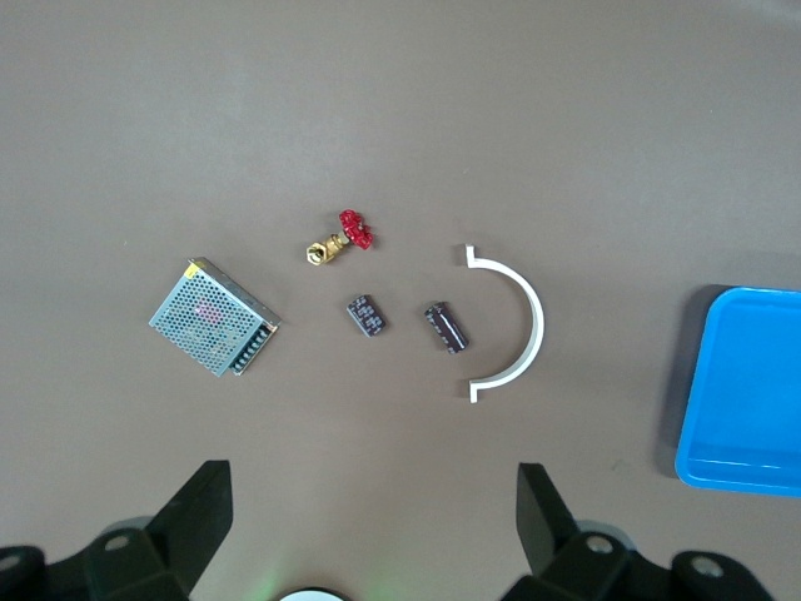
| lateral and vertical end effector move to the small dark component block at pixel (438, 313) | Right: 5.1 centimeters, up: 1.5 centimeters |
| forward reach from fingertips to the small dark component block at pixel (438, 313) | 42.9 centimeters |
